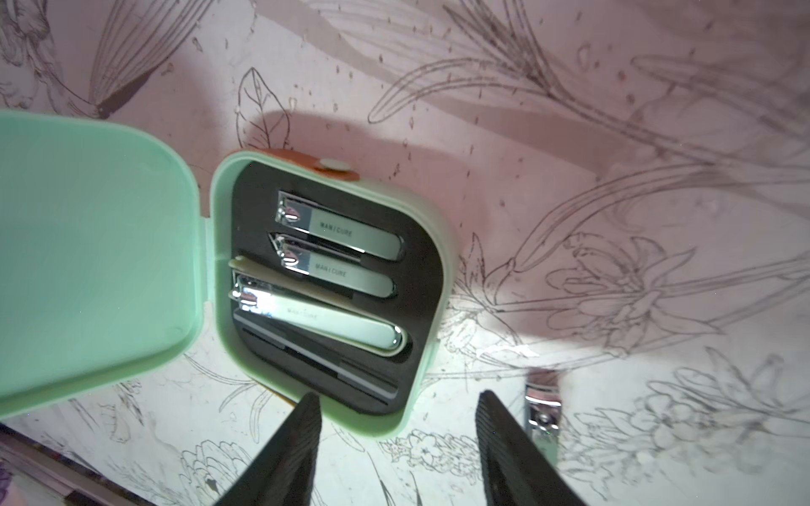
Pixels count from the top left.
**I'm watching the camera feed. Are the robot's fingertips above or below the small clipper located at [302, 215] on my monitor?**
Below

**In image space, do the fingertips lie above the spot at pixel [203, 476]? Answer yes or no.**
Yes

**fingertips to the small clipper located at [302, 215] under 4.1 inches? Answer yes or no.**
Yes

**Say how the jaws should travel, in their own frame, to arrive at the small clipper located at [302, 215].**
Left by 1.6 inches / up by 1.8 inches / forward by 1.8 inches

